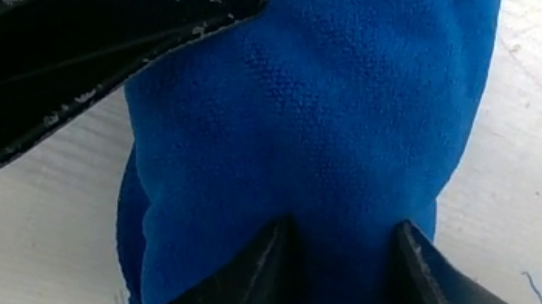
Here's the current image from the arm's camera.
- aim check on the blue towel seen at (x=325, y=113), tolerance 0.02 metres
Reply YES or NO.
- NO
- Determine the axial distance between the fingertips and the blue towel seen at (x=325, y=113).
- roughly 0.008 metres
